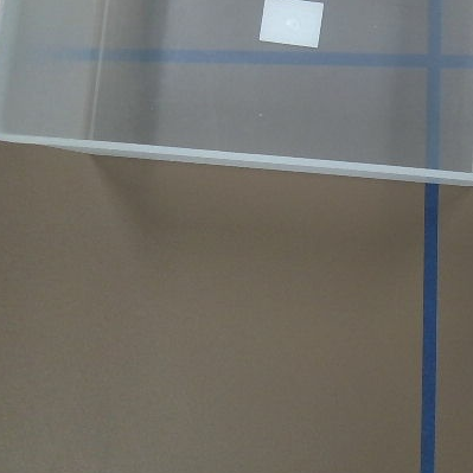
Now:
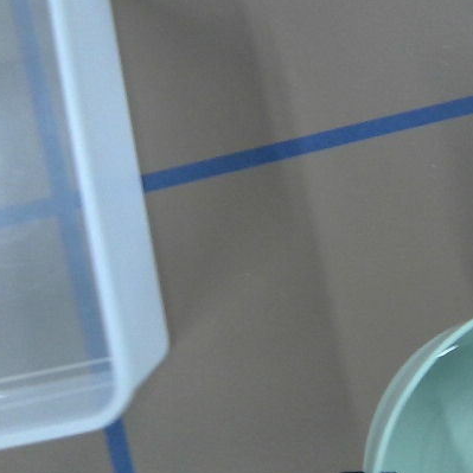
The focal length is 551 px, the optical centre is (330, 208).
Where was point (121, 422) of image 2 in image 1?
[440, 219]
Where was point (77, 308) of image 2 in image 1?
[428, 136]
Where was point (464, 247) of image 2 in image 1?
out of view
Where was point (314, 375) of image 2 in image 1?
out of view
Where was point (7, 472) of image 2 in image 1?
[359, 229]
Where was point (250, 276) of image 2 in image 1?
out of view
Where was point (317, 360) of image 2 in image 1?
out of view
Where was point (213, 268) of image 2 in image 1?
out of view
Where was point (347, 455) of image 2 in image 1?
out of view
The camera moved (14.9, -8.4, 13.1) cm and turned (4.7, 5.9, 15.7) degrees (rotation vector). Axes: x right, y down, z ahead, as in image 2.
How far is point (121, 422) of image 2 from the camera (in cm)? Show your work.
Match in image 1: (440, 219)
Lens distortion: small
With the camera's turn undone = (440, 219) rotated by (-4.7, -5.9, -15.7) degrees = (388, 241)
Shift in x = 388 - 121 = 267 px
Pixels from centre = 388 - 330 = 58 px
Depth = (focal length * move right - pixels from centre * move ahead) / shift = (551 * 14.9 - 58 * 13.1) / 267 = (8209.9 - 759.8) / 267 = 7450.1 / 267 = 27.9 cm
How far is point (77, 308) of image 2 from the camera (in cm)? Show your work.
Match in image 1: (428, 136)
Lens distortion: small
With the camera's turn undone = (428, 136) rotated by (-4.7, -5.9, -15.7) degrees = (354, 166)
Shift in x = 354 - 77 = 277 px
Pixels from centre = 354 - 330 = 24 px
Depth = (focal length * move right - pixels from centre * move ahead) / shift = (551 * 14.9 - 24 * 13.1) / 277 = (8209.9 - 314.4) / 277 = 7895.5 / 277 = 28.5 cm
